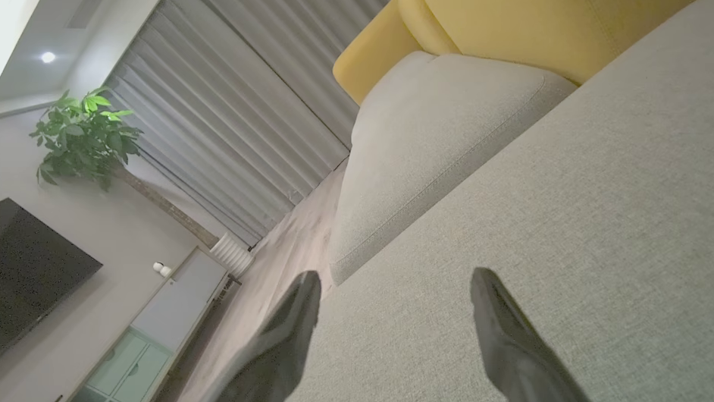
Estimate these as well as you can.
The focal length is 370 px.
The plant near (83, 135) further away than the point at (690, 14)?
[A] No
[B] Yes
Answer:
[B]
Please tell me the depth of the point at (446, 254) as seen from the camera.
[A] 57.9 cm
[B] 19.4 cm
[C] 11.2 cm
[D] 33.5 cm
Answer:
[D]
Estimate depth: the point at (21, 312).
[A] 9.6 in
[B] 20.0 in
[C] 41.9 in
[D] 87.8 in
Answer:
[D]
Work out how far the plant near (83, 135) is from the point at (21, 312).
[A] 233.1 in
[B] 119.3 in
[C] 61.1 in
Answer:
[C]
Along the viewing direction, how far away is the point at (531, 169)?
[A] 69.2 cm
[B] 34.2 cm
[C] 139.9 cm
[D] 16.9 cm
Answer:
[B]
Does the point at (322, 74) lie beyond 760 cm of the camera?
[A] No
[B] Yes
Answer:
[A]
